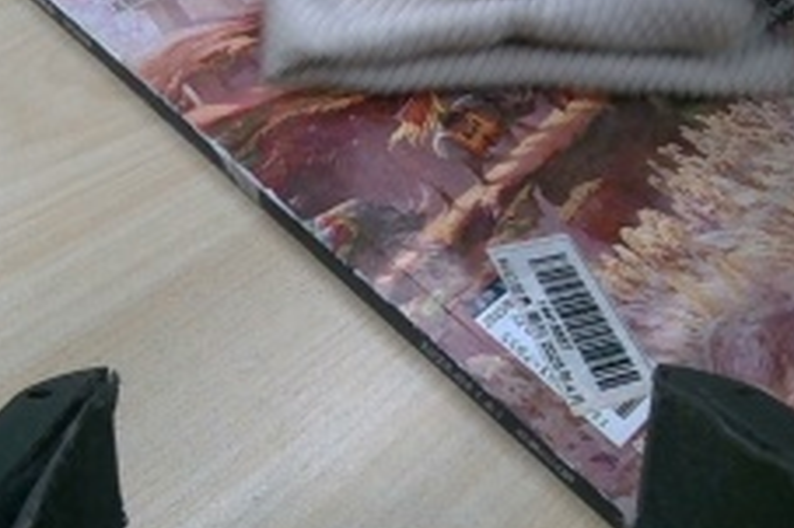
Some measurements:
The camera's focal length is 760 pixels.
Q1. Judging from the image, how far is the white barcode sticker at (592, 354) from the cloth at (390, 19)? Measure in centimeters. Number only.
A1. 9.2

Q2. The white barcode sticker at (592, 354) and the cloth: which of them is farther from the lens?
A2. cloth

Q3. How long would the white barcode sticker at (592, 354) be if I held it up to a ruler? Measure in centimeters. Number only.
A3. 3.8

